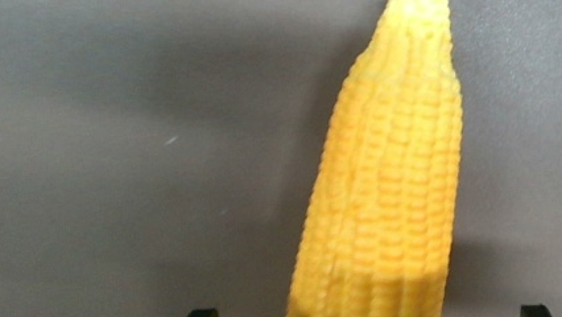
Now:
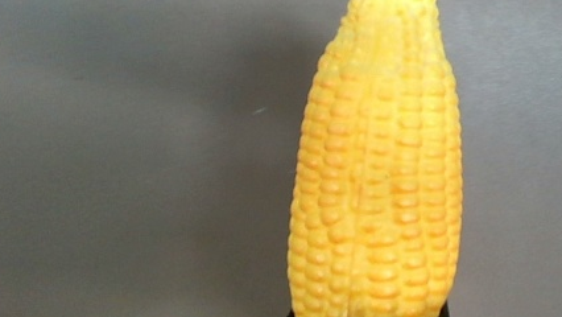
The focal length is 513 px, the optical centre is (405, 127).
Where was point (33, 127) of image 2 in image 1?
out of view
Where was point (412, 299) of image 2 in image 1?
moved
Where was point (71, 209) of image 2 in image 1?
out of view
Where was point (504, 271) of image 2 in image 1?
[507, 313]
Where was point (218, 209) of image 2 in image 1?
[134, 271]
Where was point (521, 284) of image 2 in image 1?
out of view
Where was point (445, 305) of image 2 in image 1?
on the gripper
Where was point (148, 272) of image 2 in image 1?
out of view
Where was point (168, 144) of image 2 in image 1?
[61, 198]
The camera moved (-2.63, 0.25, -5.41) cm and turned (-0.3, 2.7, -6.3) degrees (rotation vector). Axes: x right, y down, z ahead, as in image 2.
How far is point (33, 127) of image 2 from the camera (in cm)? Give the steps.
Match in image 1: out of view, so can't triangulate
Estimated depth ≈ 22.4 cm
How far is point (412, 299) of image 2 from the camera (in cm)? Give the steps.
Match in image 1: it moved, so can't triangulate
Estimated depth ≈ 12.2 cm
